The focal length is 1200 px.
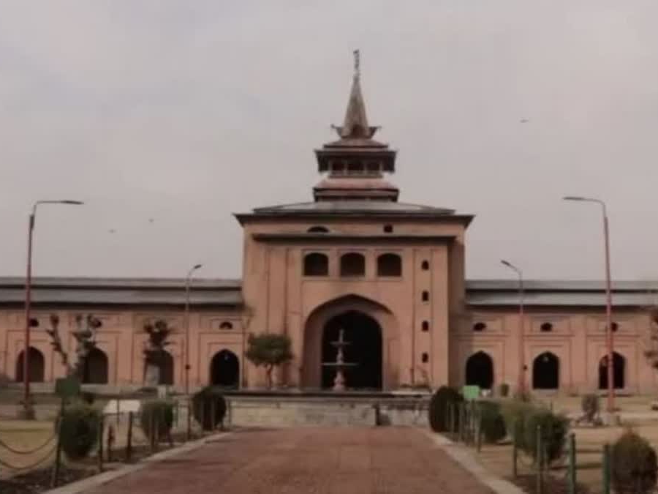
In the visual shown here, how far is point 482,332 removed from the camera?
66.3 m

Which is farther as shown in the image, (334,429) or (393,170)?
(393,170)

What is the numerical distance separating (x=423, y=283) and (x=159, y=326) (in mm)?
14446

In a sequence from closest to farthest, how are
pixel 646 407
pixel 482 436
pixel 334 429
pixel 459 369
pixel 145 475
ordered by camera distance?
pixel 145 475 → pixel 482 436 → pixel 334 429 → pixel 646 407 → pixel 459 369

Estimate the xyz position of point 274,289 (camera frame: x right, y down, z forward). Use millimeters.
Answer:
(-2977, 2318, 65767)

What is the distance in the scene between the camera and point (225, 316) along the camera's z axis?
66.7m

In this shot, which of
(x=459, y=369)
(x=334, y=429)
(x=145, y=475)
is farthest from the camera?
(x=459, y=369)

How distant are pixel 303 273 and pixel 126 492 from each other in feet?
158

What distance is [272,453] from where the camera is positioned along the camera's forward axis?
26460 mm

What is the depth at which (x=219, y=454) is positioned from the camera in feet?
87.9

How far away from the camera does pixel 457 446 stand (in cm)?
3047

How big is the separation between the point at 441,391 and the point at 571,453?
77.2ft

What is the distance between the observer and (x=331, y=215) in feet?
219

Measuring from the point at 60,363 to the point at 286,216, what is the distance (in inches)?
586

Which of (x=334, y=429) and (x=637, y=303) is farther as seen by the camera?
(x=637, y=303)

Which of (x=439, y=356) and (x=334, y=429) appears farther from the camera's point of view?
(x=439, y=356)

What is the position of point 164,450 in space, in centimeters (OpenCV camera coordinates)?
(-384, 473, 2804)

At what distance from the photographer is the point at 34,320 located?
67529mm

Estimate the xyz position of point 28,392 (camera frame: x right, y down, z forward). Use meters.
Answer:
(-10.30, 4.98, 41.24)

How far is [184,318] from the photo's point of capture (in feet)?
220

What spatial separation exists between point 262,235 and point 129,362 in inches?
398

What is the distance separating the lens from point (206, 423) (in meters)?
37.6

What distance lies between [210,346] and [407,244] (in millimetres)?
12245
